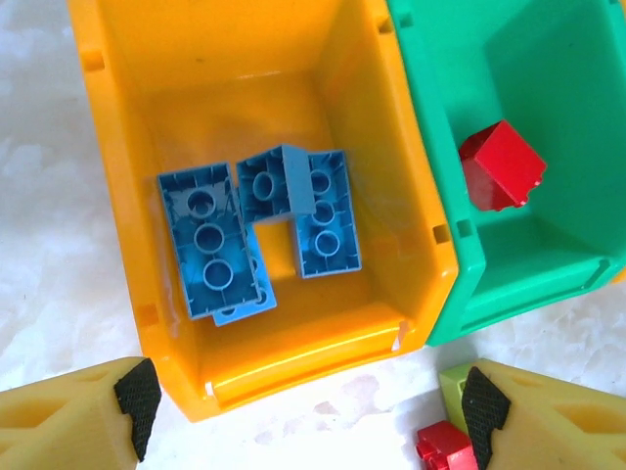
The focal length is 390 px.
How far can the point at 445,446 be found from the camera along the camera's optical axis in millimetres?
205

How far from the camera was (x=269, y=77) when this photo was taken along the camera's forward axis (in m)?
0.223

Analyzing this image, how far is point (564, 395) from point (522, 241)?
0.200 m

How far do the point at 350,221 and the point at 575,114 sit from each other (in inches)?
5.41

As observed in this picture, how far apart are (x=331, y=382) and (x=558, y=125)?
0.196 metres

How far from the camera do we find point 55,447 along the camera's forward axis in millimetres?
59

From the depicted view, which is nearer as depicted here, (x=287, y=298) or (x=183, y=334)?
(x=183, y=334)

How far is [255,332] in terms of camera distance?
208mm

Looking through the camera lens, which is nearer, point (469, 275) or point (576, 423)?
point (576, 423)

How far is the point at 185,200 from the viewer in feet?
0.551

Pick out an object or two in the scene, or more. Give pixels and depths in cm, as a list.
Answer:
- blue bricks (210, 246): 16.9 cm
- green bin (548, 59): 21.5 cm

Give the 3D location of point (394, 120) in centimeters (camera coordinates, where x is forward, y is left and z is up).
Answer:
(15.7, -3.6, 4.8)

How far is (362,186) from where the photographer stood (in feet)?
0.659

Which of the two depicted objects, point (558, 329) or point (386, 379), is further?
point (558, 329)

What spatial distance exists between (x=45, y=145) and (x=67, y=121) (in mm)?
17

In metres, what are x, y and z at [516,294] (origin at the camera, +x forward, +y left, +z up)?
(0.197, -0.109, -0.029)

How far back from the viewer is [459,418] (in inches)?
8.48

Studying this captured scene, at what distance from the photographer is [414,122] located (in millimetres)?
156
